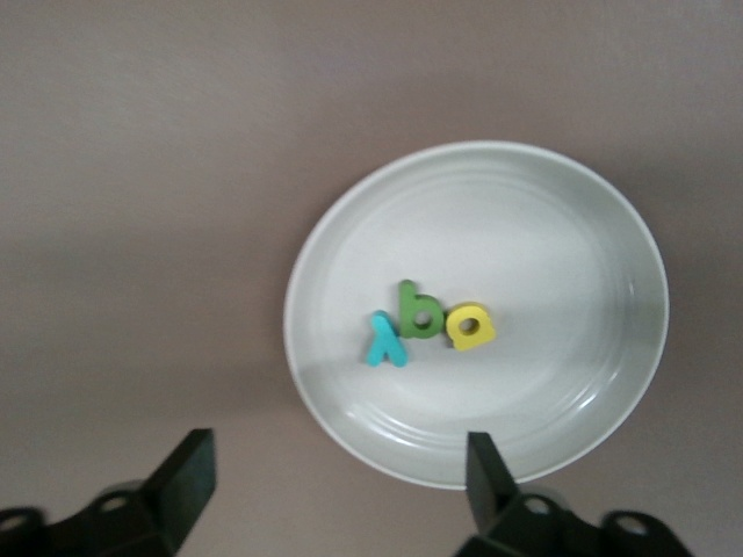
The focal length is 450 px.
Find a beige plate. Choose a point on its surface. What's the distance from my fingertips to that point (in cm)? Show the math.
Where the fingertips would meet: pixel (344, 443), depth ≈ 16.4 cm
Beige plate: pixel (557, 222), depth ≈ 23.2 cm
Ahead = object depth - fingertip depth = 23.2 - 16.4 = 6.8 cm
Right of the fingertips ≈ 10.6 cm
Down from the fingertips ≈ -9.0 cm
Straight-line distance = sqrt(ahead^2 + right^2 + down^2) = sqrt(6.8^2 + 10.6^2 + (-9.0)^2) = 15.5 cm
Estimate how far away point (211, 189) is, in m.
0.24
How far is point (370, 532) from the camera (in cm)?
31.5
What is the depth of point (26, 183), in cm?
24.6
